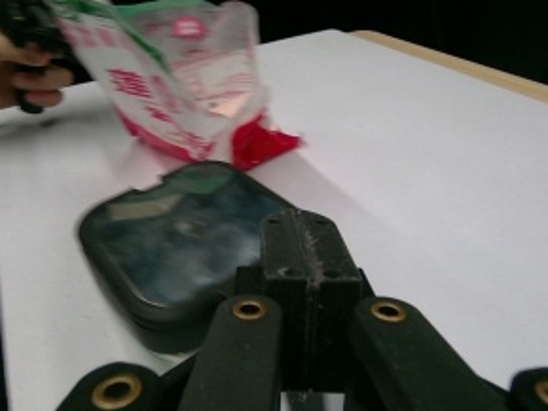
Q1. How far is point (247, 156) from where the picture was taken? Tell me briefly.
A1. Along the camera's viewing axis, point (247, 156) is 13.3 in out.

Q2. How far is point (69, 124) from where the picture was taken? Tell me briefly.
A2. Along the camera's viewing axis, point (69, 124) is 17.1 in out.

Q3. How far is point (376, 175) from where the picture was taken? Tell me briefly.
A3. Along the camera's viewing axis, point (376, 175) is 13.0 in out.

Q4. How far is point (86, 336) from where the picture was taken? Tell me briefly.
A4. Along the camera's viewing axis, point (86, 336) is 8.6 in out.

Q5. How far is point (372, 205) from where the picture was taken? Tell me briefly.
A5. Along the camera's viewing axis, point (372, 205) is 11.9 in out.

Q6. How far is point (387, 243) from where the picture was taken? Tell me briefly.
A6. Along the camera's viewing axis, point (387, 243) is 10.6 in out.

